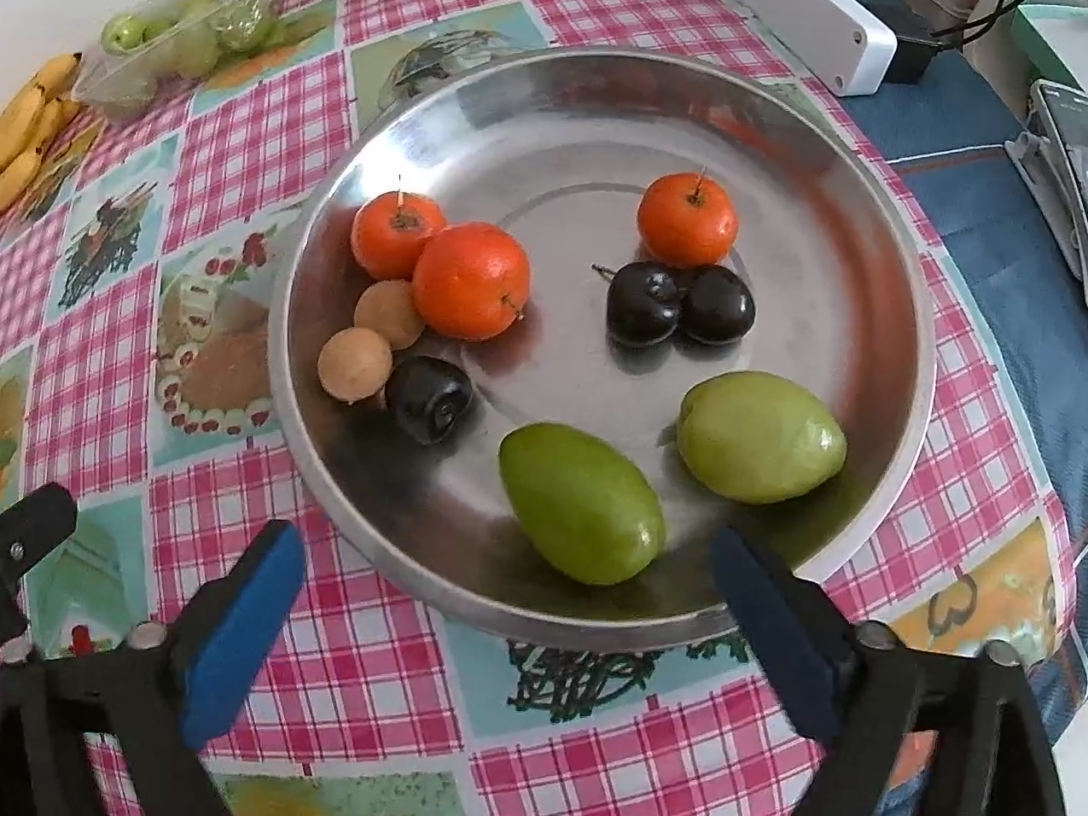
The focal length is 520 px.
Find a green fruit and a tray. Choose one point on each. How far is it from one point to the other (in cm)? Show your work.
Green fruit: at (582, 503), depth ≈ 13.2 cm
Tray: at (834, 153), depth ≈ 16.3 cm
Gap in the image plane ≈ 16.4 cm
Depth gap = 16.3 - 13.2 = 3.1 cm
Total distance = √(gap in the image plane² + depth gap²) = √(16.4² + 3.1²) = 16.7 cm
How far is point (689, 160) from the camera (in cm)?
20.4
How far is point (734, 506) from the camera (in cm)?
15.3
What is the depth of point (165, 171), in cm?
26.9
